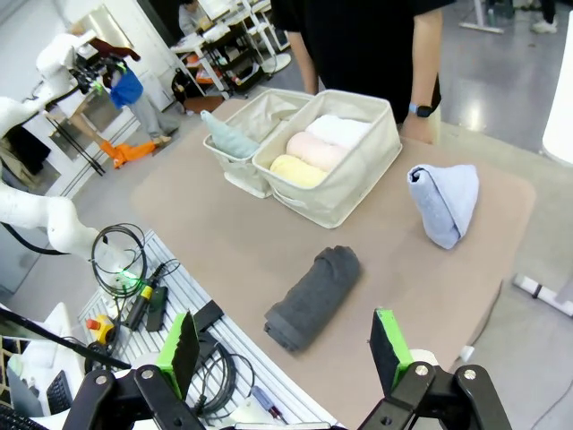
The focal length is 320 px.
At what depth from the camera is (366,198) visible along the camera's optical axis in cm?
70.3

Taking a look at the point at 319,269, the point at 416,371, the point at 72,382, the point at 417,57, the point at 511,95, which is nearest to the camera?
the point at 416,371

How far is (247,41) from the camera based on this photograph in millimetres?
3060

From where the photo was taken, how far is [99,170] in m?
3.764

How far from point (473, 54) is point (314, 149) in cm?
255.7

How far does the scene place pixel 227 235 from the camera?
81.4cm

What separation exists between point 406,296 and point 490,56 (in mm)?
2726

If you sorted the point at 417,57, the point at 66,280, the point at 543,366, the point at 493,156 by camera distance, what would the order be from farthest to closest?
the point at 66,280, the point at 493,156, the point at 543,366, the point at 417,57

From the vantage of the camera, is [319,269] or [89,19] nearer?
[319,269]

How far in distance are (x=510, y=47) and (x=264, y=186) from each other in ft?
9.405

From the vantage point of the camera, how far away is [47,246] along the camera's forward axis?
3.434 meters

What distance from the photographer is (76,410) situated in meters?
0.081

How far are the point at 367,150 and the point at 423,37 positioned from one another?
0.322 m

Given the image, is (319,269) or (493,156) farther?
(493,156)

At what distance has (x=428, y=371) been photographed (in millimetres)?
102

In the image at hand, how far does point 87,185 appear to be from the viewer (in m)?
3.811

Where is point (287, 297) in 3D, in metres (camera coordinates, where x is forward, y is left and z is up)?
(0.557, -0.001, -0.133)

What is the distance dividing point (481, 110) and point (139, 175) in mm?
3226

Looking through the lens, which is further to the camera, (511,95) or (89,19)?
(89,19)

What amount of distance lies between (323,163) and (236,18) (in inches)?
124.58

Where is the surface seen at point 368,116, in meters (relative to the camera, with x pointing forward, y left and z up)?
(0.739, -0.195, 0.252)

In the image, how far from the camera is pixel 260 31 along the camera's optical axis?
299.4 cm

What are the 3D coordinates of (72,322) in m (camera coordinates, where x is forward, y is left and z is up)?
(1.057, 0.859, -0.400)
